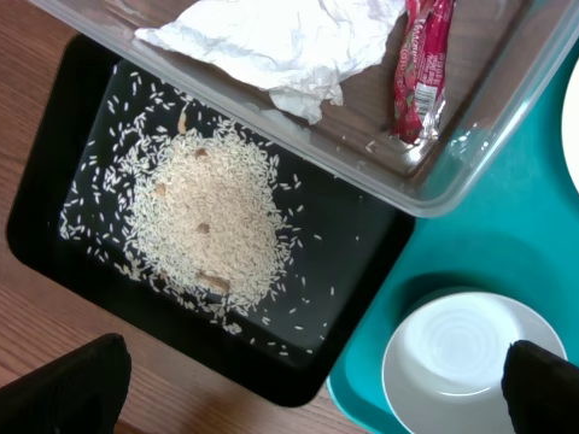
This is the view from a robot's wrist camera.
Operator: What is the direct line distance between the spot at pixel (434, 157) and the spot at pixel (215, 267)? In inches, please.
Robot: 7.6
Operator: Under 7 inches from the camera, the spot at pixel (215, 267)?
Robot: no
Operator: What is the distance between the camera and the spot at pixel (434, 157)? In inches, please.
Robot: 10.8
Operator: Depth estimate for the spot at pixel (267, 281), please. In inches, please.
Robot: 12.7
